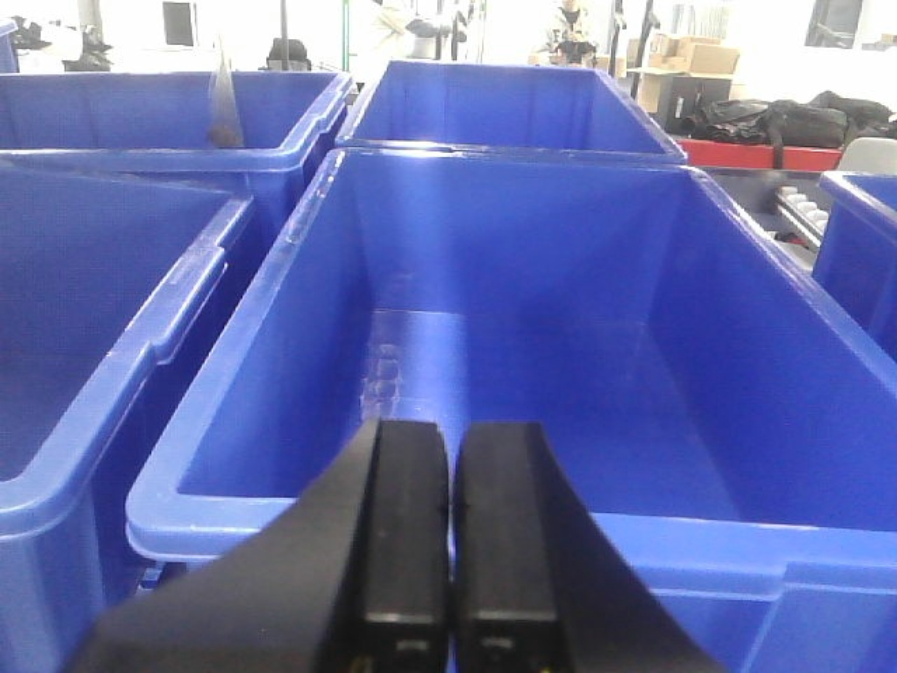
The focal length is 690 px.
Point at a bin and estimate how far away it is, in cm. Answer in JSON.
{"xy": [425, 105], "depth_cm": 105.5}
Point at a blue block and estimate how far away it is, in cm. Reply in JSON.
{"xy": [608, 304], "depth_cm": 69.9}
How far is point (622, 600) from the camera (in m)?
0.073
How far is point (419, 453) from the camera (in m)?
0.108
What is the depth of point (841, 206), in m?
0.610
